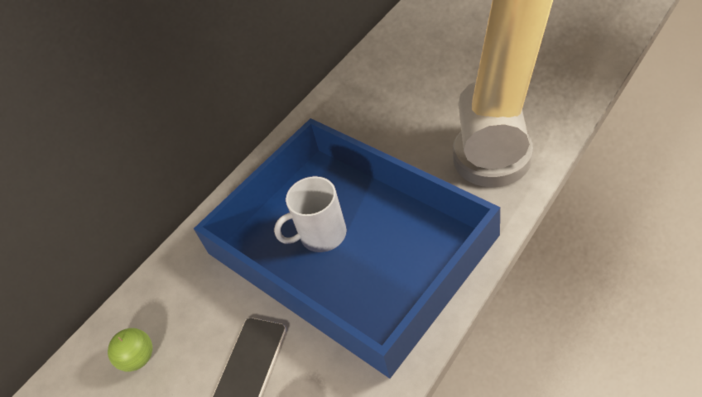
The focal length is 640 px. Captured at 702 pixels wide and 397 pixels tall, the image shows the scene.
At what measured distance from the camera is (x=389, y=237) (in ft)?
3.499

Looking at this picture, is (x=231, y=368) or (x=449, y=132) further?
(x=449, y=132)

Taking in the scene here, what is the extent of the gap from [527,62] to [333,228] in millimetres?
395

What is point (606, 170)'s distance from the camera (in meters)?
2.096

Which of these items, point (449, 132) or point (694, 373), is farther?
point (694, 373)

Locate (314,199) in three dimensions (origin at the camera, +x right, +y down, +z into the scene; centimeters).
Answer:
(-6.3, 0.2, 108.5)

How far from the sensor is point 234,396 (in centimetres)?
92.7

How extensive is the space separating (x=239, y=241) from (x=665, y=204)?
1456mm

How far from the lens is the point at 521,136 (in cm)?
101.7

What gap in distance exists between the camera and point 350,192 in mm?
1144

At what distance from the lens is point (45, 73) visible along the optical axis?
107.5cm

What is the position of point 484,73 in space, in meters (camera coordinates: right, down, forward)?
(0.203, -0.191, 0.967)

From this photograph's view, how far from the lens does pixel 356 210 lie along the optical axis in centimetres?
111.5

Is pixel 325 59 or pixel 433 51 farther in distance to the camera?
pixel 325 59

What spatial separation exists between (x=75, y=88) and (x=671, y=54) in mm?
2140

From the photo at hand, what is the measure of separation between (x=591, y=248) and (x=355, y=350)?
1230mm

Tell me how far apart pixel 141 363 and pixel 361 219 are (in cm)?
42.2

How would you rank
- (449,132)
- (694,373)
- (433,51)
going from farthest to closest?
(694,373) > (433,51) > (449,132)

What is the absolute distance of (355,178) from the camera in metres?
1.163

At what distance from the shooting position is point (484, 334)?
1803 millimetres

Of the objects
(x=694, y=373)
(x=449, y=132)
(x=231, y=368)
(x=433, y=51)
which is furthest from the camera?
(x=694, y=373)

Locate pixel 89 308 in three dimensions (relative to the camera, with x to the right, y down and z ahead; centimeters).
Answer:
(-55.7, 23.4, 135.4)

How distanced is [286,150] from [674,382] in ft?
3.954
